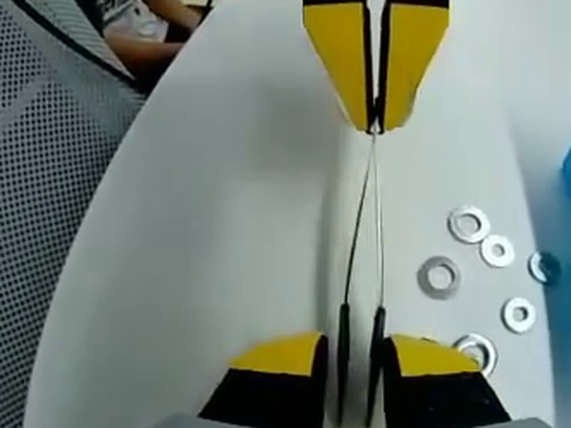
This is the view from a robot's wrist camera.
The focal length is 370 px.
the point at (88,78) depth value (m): 0.206
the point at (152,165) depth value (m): 0.195
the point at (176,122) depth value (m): 0.213
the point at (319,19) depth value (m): 0.107
